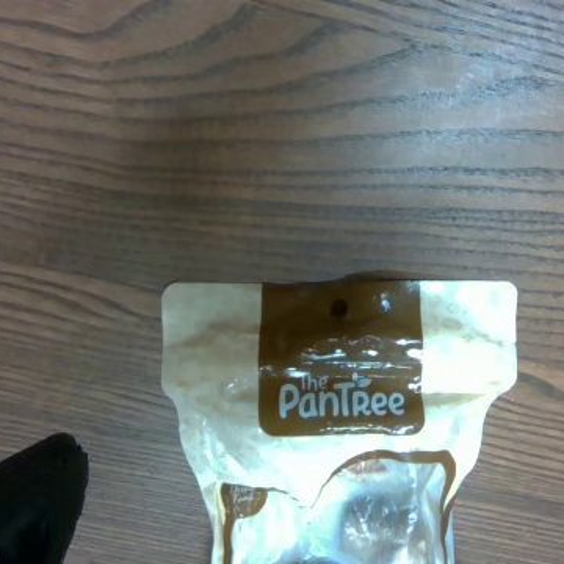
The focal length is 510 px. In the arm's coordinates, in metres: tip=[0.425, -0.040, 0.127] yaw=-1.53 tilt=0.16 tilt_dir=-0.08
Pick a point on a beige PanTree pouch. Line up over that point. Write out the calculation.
Beige PanTree pouch: at (336, 378)
Where the gripper would land: (339, 271)
Gap right in the picture ~ -0.001 m
Gap up in the picture ~ -0.041 m
Picture right, in the arm's axes = (cos(yaw), sin(yaw)) = (cos(-1.53), sin(-1.53)) = (0.041, -0.999)
Picture up, in the arm's axes = (-sin(yaw), cos(yaw)) = (0.999, 0.041)
Move = gap right * picture right + gap up * picture up = -0.001 * (0.041, -0.999) + (-0.041) * (0.999, 0.041) = (-0.041, -0.001) m
Target = tip + move = (0.425, -0.040) + (-0.041, -0.001) = (0.384, -0.041) m
Distance to move = sqrt((-0.041)**2 + (-0.001)**2) = 0.041 m
Lined up before the move (within 0.02 m)? 0.041 >= 0.02, so no
